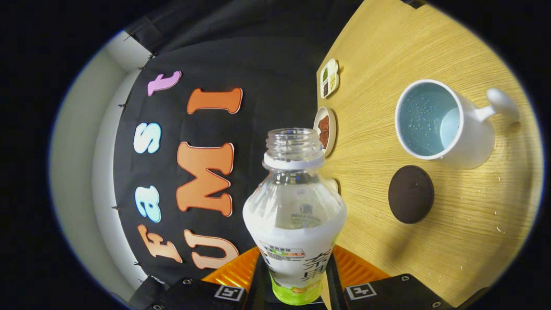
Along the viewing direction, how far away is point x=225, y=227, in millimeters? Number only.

705

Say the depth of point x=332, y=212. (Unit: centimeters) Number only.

8.2

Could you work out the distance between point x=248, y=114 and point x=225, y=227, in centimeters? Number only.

61.4

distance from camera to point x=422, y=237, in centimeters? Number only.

14.6

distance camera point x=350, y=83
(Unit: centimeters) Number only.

42.8

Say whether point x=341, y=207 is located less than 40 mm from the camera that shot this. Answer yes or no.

No.

